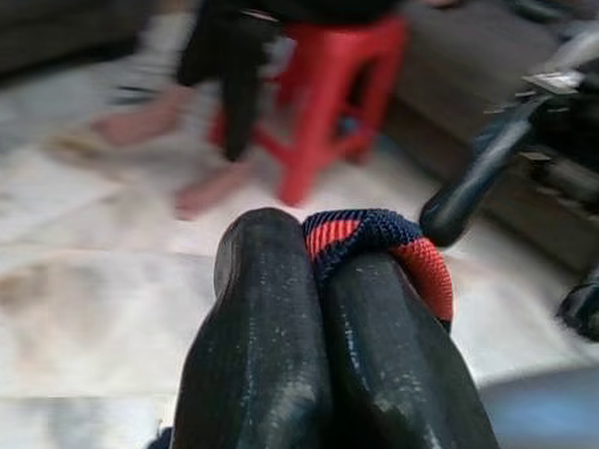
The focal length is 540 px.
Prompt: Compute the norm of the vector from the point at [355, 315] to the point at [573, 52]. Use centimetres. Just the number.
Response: 20.4

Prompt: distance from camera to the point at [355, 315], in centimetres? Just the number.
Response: 6.5

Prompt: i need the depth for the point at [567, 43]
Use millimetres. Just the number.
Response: 226

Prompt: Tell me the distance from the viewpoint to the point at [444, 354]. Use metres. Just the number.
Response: 0.065

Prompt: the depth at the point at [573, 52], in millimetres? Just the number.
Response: 221

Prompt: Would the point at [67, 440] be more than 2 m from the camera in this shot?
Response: Nope

